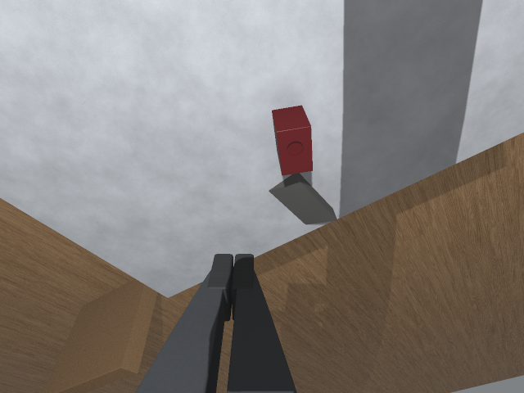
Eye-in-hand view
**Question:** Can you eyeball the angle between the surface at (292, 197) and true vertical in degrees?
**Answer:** Approximately 63 deg

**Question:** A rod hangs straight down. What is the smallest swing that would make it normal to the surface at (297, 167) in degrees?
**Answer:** Approximately 0 deg

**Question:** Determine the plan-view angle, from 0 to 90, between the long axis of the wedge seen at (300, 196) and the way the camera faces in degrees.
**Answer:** Approximately 36 deg

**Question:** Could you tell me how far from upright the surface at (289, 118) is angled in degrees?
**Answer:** Approximately 0 deg

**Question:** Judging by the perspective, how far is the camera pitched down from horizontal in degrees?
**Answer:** Approximately 50 deg

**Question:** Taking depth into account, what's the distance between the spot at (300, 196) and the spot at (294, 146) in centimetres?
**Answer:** Approximately 12.5 centimeters

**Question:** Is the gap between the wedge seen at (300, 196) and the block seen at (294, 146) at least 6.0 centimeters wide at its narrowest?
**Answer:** No

